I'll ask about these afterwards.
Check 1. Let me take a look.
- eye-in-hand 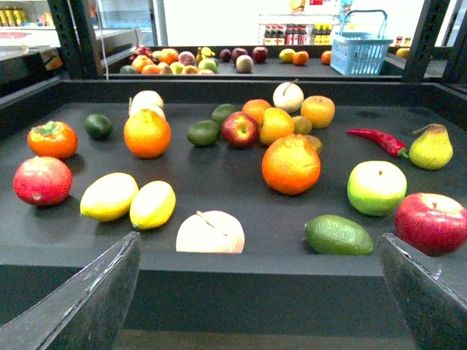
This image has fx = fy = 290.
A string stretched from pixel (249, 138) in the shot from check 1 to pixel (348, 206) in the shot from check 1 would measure 0.271 m.
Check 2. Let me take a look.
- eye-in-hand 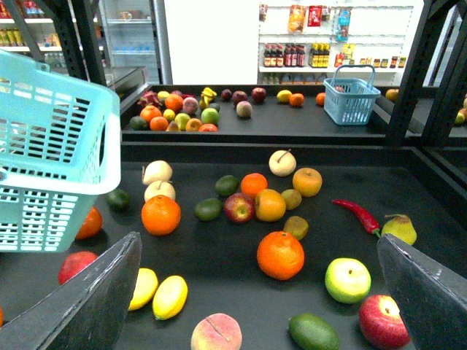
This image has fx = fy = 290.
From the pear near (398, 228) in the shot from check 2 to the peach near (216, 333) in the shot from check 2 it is 0.478 m.
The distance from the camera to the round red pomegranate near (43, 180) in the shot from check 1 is 0.432 m.
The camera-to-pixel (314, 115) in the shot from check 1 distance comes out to 0.734 m.
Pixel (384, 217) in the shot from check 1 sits 0.438 m from the camera.
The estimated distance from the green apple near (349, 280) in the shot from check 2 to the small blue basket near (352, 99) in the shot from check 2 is 1.148 m.
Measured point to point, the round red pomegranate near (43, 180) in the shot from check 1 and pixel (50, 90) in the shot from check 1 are 0.554 m apart.
